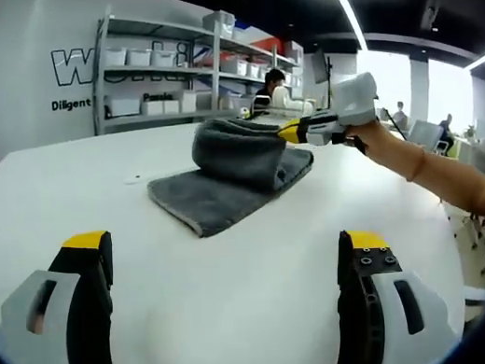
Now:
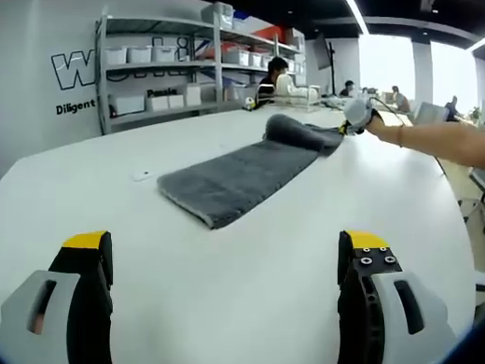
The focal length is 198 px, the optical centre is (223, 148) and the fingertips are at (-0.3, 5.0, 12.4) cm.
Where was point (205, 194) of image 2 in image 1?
[195, 202]
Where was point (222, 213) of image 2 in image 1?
[212, 222]
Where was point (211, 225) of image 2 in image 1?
[200, 233]
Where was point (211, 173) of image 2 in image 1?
[202, 181]
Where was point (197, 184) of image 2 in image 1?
[188, 191]
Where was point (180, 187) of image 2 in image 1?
[171, 193]
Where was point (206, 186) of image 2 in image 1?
[197, 194]
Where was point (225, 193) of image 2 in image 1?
[215, 203]
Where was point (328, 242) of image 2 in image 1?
[322, 249]
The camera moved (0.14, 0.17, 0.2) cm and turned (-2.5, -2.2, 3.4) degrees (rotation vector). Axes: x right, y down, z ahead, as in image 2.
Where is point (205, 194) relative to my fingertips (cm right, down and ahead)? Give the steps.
Match in image 1: (195, 202)
Lens distortion: small
With the camera's turn undone = (195, 202) rotated by (2.5, 2.2, -3.4) degrees = (206, 194)
Parallax in x = 206 − 205 = 1 px, too small to triangulate
Depth by eye ≈ 29.1 cm
Right of the camera = (x − centre x) × depth / focal length = (205 − 223) × 29.1 / 198 = -2.6 cm
Down from the camera = (y − centre y) × depth / focal length = (194 − 148) × 29.1 / 198 = 6.8 cm
From the fingertips = (right, down, depth) − fingertips = (-2.6, 6.8, 29.1) − (-0.3, 5.0, 12.4) = (-2.3, 1.8, 16.7) cm
Would the fingertips close on that exact spot? no
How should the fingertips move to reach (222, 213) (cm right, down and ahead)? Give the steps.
Match in image 1: (212, 222)
Lens distortion: small
With the camera's turn undone = (212, 222) rotated by (2.5, 2.2, -3.4) degrees = (224, 213)
Parallax in x = 224 − 222 = 2 px, too small to triangulate
Depth by eye ≈ 24.1 cm
Right of the camera ≈ -0.1 cm
Down from the camera ≈ 8.2 cm
From the fingertips = (right, down, depth) − fingertips = (-0.1, 8.2, 24.1) − (-0.3, 5.0, 12.4) = (0.2, 3.2, 11.7) cm
Would the fingertips close on that exact spot? no
